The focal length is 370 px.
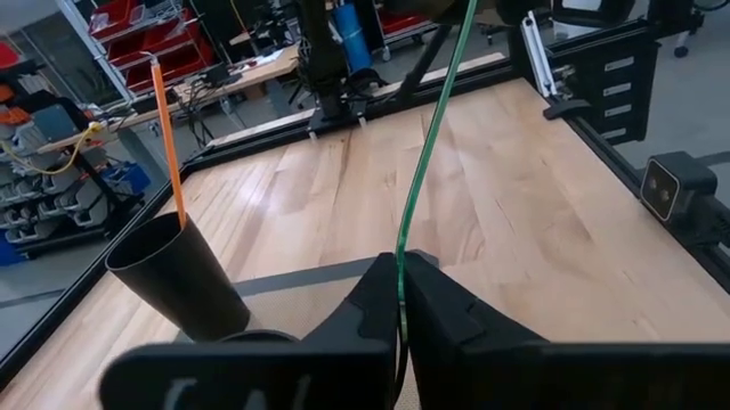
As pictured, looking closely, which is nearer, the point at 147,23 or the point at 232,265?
the point at 232,265

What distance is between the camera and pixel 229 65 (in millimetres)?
2373

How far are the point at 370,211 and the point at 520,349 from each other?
1.482 ft

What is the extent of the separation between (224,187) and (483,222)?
51.4 cm

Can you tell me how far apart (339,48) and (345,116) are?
0.130 metres

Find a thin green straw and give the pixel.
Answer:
(430, 137)

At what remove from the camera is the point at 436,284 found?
0.083 m

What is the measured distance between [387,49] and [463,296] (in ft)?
15.536

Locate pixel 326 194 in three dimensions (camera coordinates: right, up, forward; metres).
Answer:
(-0.063, 0.023, 0.565)

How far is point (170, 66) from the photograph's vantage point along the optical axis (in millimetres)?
4814

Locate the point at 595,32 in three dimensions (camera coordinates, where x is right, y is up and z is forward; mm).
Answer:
(420, 325, 673)

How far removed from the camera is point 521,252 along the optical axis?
35.3 cm

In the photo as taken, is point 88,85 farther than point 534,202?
Yes

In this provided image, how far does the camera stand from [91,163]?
2.941 m

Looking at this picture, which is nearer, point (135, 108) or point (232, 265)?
point (232, 265)

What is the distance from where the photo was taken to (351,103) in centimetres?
77.2

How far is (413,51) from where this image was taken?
4.308 metres

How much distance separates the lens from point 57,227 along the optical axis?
9.668ft
